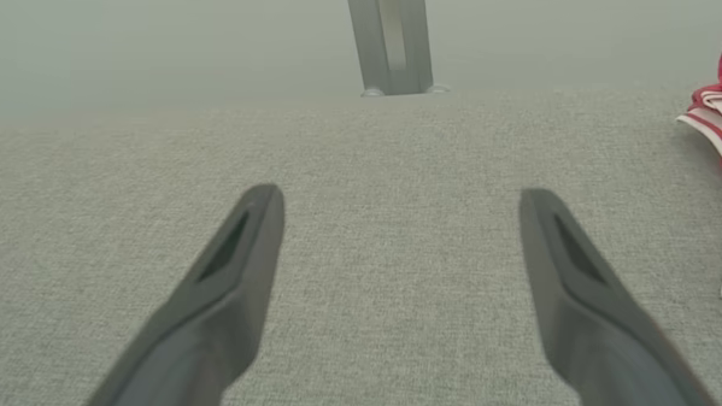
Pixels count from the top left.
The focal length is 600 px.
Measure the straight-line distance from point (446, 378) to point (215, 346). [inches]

7.0

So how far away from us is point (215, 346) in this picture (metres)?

0.080

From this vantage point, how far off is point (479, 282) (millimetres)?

278

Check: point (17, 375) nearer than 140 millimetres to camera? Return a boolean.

False

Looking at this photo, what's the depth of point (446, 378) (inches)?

9.5

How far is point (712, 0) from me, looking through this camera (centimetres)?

65.0

